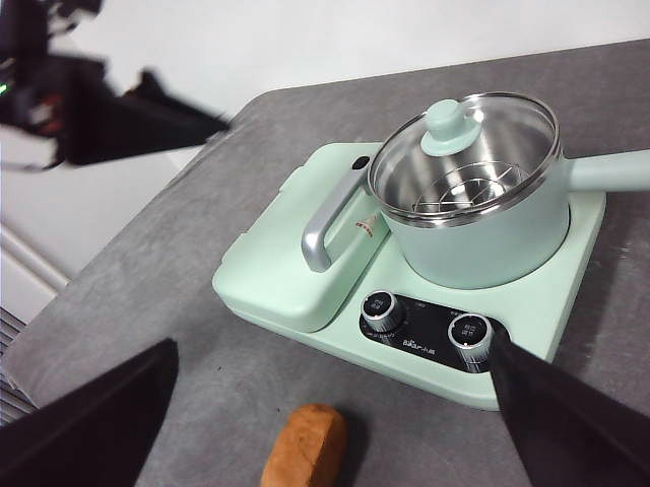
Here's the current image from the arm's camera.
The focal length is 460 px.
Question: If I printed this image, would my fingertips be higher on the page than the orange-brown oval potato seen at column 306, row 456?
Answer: Yes.

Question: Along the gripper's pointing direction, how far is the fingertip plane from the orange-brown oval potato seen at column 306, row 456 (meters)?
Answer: Approximately 0.177 m.

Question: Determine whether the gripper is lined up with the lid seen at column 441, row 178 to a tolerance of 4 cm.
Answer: No.

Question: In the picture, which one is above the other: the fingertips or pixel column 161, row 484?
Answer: The fingertips.

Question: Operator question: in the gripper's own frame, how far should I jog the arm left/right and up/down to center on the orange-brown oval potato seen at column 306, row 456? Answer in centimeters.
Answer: Left by 2.2 cm / down by 22.2 cm.

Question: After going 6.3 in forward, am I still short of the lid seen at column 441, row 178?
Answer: Yes.

